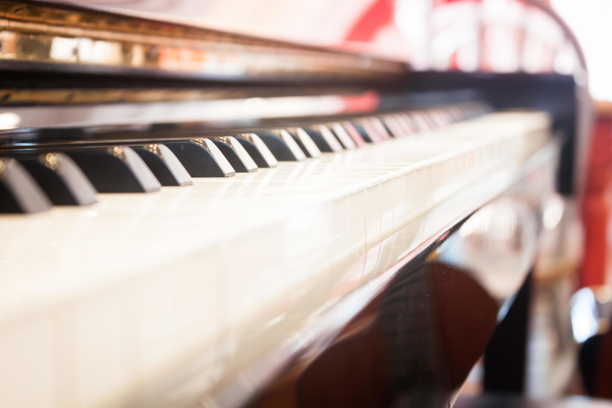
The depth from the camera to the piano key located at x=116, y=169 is 35.1 cm.
